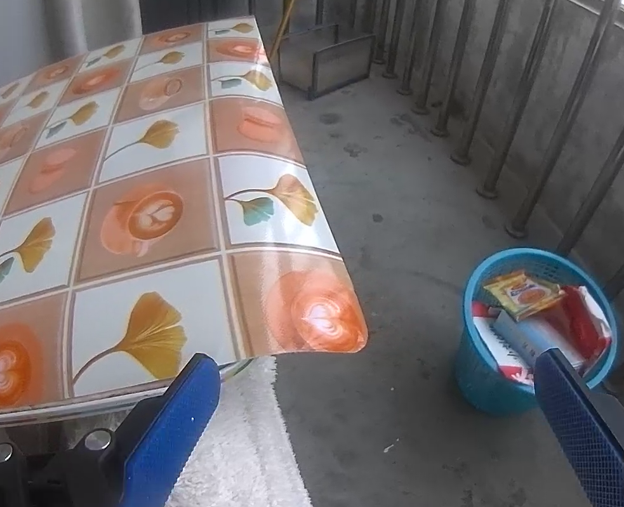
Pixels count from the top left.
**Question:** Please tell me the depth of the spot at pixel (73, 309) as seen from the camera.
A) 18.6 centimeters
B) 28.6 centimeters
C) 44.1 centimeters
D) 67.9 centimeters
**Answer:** A

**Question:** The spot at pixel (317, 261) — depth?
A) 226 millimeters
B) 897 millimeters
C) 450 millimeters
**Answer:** A

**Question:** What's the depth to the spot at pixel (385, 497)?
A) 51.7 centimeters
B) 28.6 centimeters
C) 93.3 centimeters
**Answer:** A

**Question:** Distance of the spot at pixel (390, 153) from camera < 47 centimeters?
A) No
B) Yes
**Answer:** A

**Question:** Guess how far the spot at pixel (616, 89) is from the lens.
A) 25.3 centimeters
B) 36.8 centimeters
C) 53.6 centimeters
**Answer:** C

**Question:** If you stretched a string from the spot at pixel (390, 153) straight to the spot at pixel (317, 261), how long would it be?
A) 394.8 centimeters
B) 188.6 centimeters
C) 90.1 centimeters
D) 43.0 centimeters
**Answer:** C

